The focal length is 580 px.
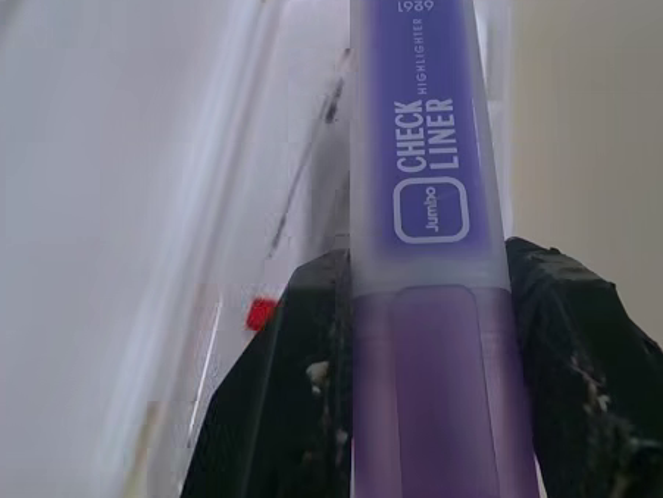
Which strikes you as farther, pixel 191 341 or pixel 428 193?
pixel 191 341

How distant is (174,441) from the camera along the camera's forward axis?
15.6 cm

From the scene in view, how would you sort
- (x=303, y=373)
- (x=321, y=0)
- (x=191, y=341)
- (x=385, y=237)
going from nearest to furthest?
(x=303, y=373) → (x=385, y=237) → (x=191, y=341) → (x=321, y=0)

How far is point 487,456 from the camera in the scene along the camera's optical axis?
0.075 metres

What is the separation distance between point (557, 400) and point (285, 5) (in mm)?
180

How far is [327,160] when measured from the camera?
182 mm

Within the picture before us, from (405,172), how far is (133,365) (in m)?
0.105

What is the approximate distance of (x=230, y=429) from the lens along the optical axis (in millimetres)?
63

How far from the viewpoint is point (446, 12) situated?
10.5cm

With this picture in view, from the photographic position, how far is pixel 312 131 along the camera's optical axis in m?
0.187

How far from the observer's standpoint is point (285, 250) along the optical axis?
0.567 feet

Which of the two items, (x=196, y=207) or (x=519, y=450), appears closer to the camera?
(x=519, y=450)

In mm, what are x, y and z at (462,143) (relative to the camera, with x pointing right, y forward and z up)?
(22, 94, 18)

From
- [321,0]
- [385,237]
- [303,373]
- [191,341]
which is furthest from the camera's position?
[321,0]

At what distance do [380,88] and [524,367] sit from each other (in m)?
0.052

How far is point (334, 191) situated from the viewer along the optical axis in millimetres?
178

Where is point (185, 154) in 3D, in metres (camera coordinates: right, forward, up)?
(-0.046, 0.185, 0.030)

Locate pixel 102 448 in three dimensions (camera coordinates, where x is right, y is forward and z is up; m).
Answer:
(-0.058, 0.155, -0.051)

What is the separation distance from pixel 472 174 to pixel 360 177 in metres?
0.018

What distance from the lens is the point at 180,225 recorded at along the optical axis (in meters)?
0.176

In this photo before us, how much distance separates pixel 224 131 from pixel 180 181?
0.86 inches

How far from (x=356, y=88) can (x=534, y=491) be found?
7.0 centimetres
